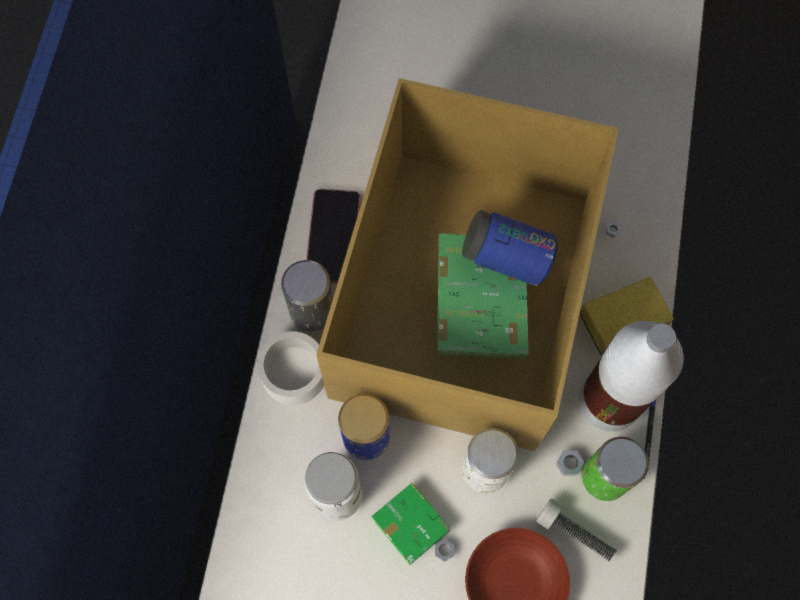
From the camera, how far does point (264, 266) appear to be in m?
2.37

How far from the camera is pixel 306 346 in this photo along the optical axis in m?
1.48

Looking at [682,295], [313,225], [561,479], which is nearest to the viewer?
[561,479]

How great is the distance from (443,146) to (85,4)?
0.57 meters

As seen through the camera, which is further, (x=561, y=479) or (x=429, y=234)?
(x=429, y=234)

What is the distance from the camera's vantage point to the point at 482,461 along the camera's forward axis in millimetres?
1323

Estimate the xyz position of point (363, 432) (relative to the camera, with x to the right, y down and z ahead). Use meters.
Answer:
(-0.047, 0.170, 1.335)

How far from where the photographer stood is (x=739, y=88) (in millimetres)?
2527

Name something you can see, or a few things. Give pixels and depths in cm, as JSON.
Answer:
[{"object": "box", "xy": [411, 523], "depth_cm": 139.0}, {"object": "jar", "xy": [333, 486], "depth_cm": 128.1}]

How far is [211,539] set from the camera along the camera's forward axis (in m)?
2.17

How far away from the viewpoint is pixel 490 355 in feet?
4.58

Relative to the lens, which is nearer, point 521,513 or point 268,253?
point 521,513

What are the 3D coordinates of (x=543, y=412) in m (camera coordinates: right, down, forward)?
(0.172, 0.135, 1.244)

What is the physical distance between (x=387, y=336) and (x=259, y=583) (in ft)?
1.26

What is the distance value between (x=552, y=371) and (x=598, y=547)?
241 mm

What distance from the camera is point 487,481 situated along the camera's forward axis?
1.34 metres

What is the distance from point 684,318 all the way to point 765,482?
0.39 m

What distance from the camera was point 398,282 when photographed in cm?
153.0
